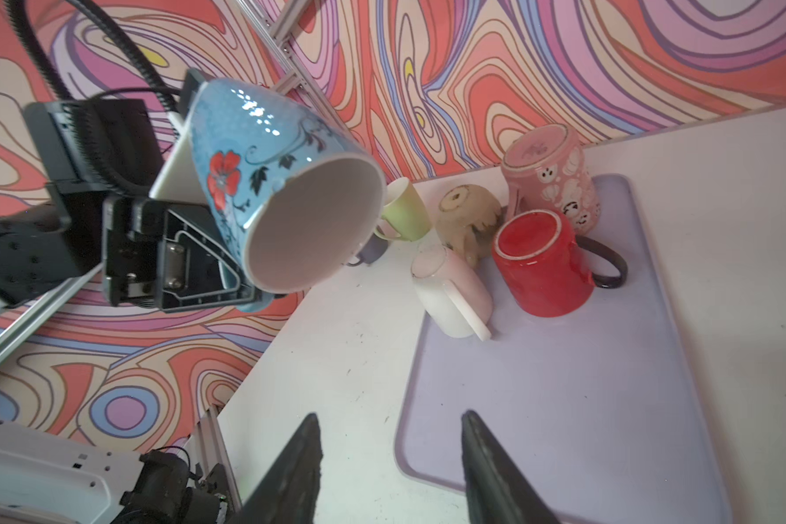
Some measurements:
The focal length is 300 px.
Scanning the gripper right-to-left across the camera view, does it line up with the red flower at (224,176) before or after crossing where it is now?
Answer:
after
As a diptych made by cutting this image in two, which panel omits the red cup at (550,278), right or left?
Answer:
left
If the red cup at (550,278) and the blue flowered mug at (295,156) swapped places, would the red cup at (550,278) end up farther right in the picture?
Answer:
no
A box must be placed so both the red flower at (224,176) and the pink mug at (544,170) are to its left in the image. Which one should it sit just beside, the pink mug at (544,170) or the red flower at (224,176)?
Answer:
the pink mug
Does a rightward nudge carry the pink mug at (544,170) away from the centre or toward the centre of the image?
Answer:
away from the centre
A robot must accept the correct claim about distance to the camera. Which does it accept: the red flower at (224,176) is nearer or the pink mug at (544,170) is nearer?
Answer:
the red flower is nearer
